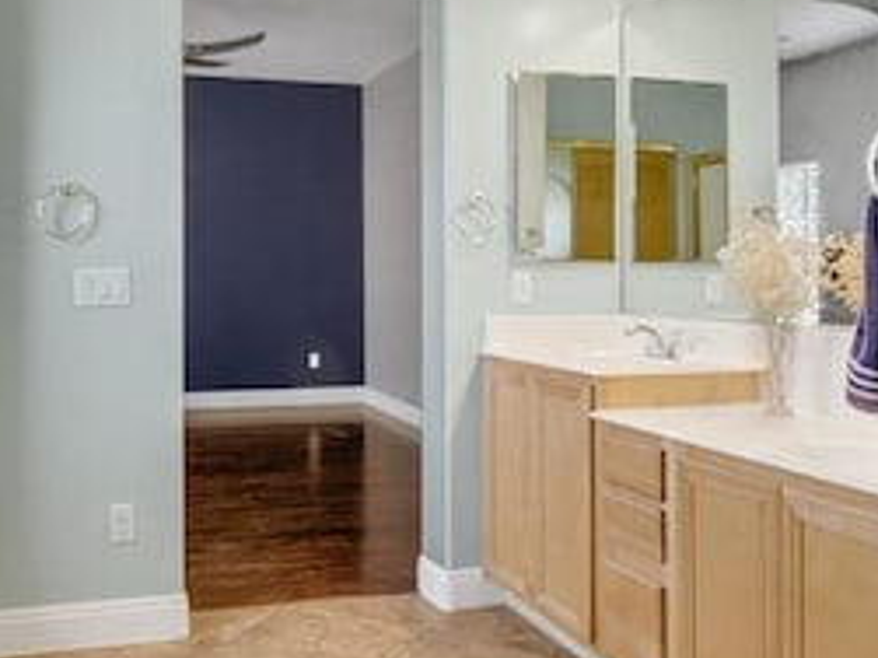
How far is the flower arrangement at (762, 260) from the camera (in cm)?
245.1
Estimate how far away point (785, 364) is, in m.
2.430
